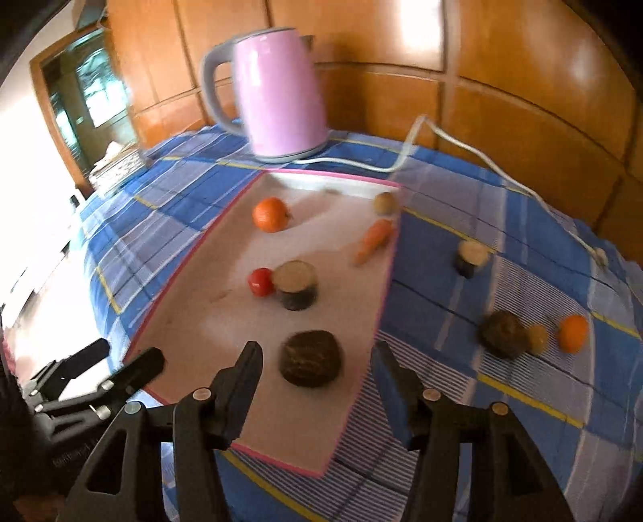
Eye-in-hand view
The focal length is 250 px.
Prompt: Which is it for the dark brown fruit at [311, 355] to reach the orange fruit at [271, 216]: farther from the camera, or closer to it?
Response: farther

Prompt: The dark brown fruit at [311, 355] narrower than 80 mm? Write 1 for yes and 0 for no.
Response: 1

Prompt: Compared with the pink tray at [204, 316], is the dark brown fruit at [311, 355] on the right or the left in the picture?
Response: right

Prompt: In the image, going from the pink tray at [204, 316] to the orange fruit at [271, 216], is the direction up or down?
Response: up

